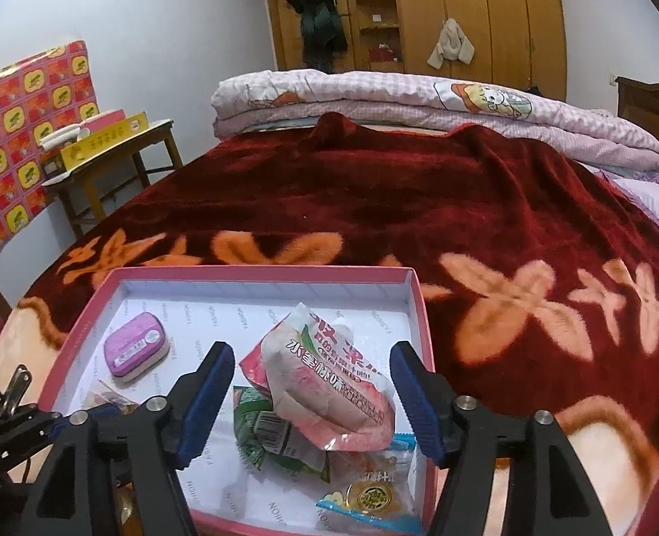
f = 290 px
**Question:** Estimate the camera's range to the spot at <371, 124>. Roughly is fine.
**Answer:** The spot at <371, 124> sits about 81 centimeters away.

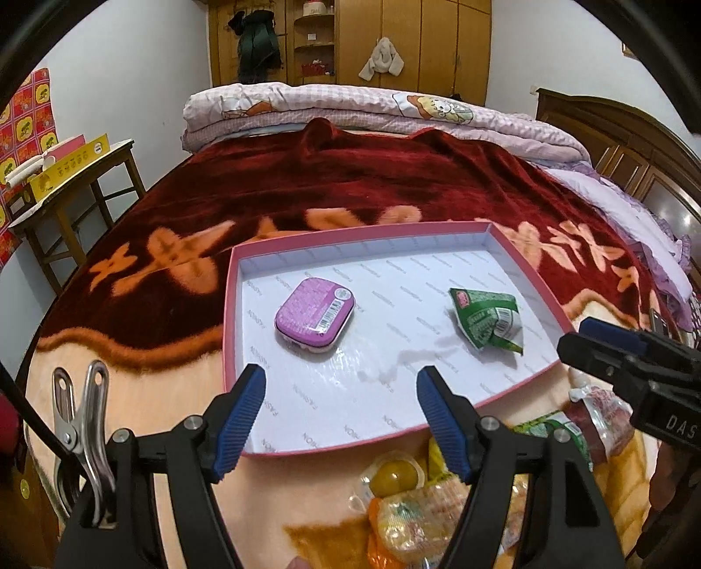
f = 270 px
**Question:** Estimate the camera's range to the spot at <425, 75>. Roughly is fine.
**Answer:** The spot at <425, 75> sits about 185 centimeters away.

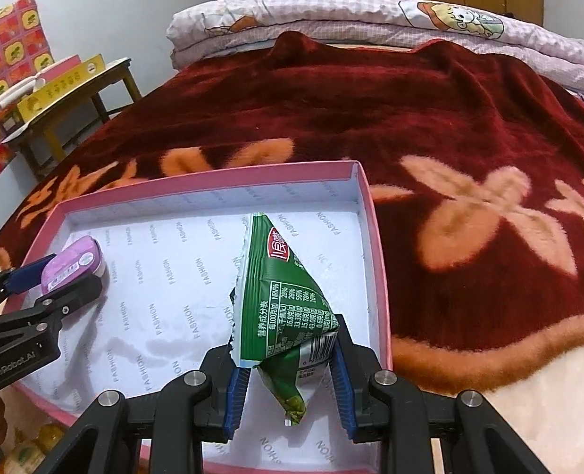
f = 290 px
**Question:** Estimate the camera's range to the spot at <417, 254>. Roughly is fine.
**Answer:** The spot at <417, 254> sits about 17 centimeters away.

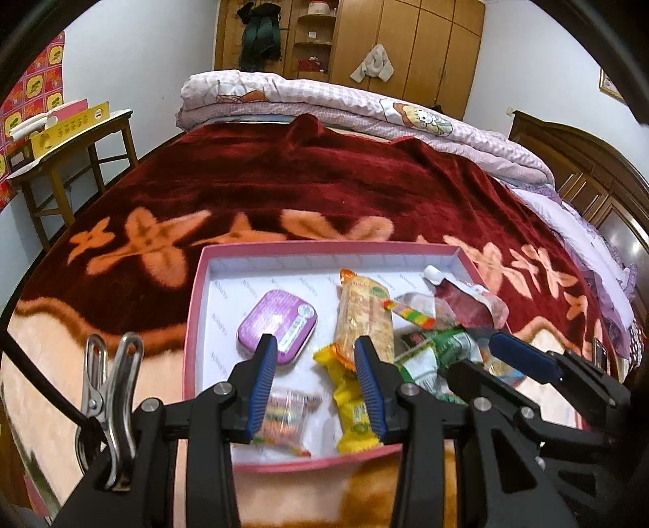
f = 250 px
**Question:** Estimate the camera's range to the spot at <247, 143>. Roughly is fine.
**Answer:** The spot at <247, 143> sits about 52 centimeters away.

